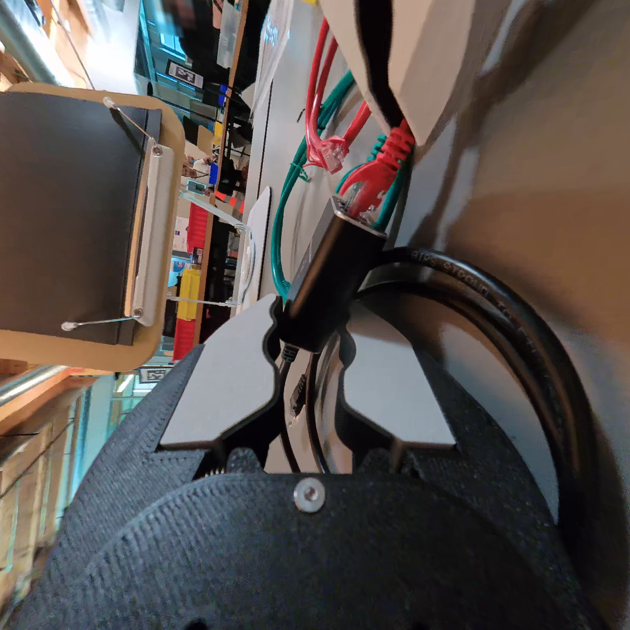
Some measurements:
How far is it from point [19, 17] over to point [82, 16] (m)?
3.59

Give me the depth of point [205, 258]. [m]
1.58

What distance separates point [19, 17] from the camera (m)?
2.60

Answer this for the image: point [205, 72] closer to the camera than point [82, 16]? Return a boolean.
true

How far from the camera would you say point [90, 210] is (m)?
0.32

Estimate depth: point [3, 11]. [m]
2.43

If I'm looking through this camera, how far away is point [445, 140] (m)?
0.11

